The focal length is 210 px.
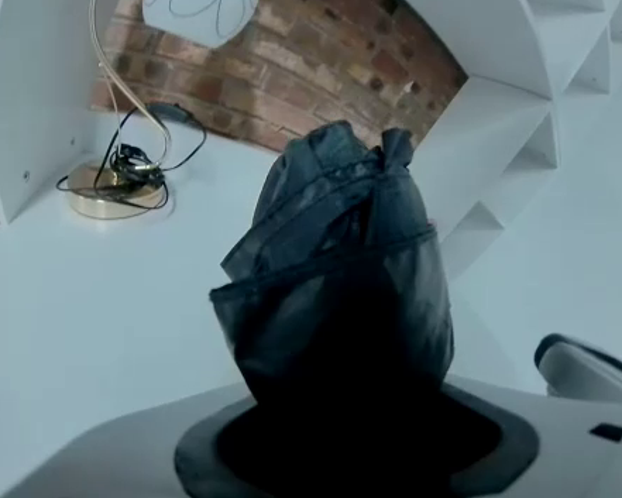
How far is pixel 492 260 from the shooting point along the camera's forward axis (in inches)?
20.67

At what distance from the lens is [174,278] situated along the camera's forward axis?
0.694 feet

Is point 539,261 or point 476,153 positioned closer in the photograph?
point 476,153

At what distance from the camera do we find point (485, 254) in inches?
21.26

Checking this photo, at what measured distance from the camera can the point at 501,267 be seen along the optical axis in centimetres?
50.7

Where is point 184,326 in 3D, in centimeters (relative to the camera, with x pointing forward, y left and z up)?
(18.6, 12.1, -6.9)

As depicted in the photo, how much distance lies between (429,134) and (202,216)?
21.44 inches

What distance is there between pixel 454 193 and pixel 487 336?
0.51 metres

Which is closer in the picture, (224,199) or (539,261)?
(224,199)

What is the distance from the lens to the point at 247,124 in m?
0.46

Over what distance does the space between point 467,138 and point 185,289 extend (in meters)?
0.57

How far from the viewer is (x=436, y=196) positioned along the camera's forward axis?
43.0cm

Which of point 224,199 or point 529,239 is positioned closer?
point 224,199

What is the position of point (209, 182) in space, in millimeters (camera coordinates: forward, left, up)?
(337, 165, 107)

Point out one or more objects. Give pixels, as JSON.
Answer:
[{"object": "folded black umbrella", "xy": [343, 270]}]

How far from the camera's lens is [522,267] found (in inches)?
18.26

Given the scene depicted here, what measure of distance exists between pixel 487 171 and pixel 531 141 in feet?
0.94

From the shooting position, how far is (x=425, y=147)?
0.47m
